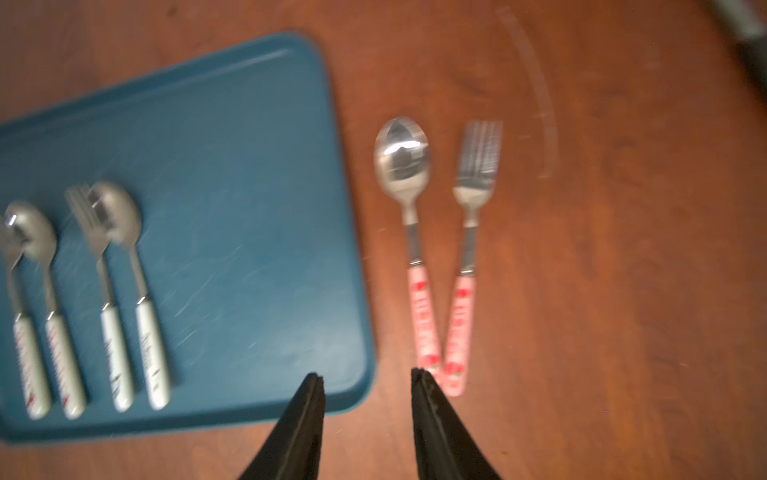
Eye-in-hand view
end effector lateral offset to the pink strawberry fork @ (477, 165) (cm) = right: 7.4
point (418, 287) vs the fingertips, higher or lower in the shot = higher
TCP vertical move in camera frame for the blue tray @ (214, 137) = up
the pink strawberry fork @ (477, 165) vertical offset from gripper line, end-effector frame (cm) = up: 4.4
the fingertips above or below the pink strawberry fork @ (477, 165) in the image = below
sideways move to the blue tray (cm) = left: 13.2
